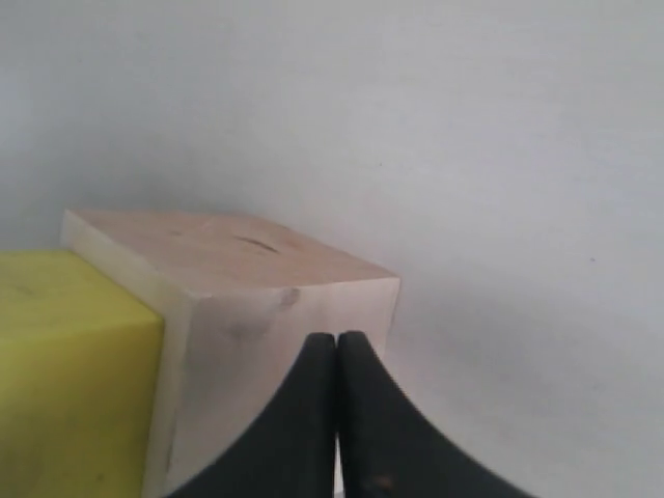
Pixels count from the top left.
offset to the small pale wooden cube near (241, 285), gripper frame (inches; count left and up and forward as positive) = 1.0, 0.5, 0.7
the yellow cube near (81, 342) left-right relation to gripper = left
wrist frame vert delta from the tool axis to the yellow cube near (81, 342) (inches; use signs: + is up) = 0.4
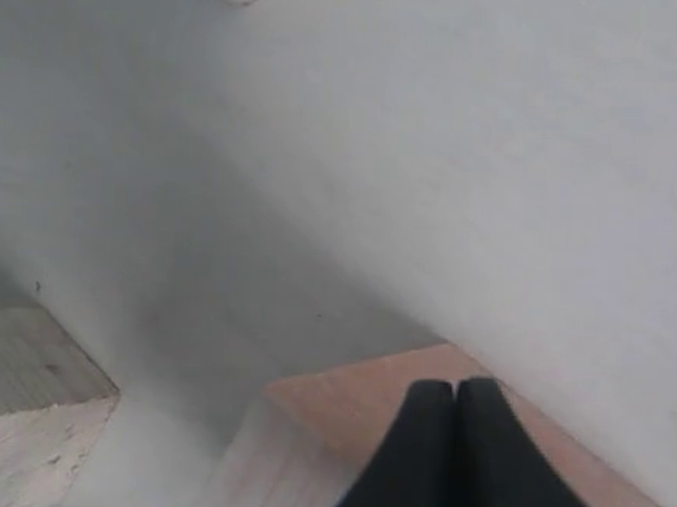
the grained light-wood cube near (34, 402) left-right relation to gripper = left
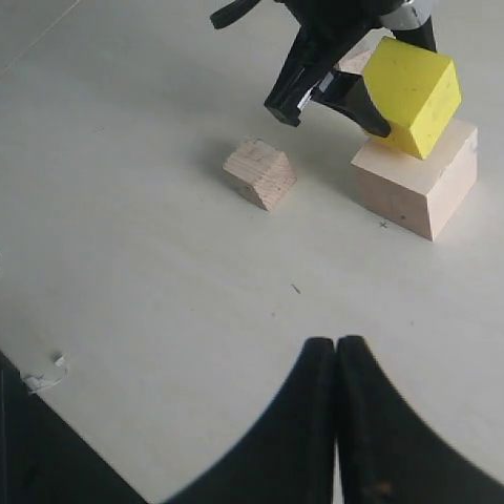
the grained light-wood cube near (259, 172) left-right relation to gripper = left
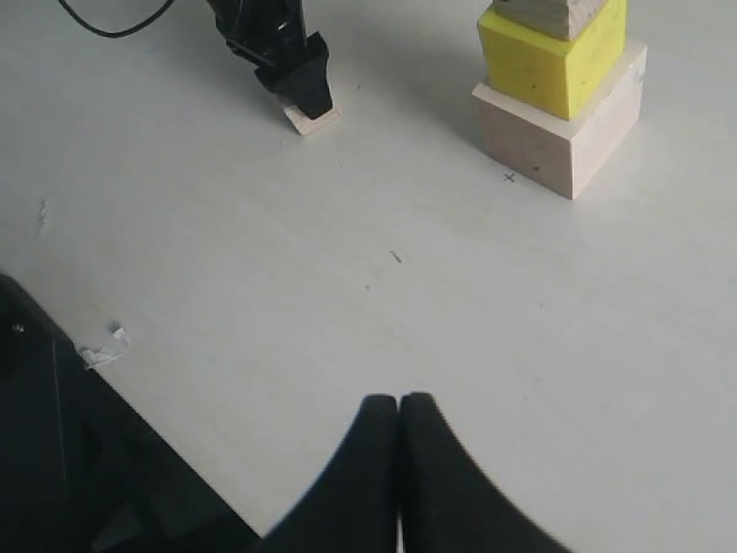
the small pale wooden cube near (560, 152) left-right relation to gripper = right
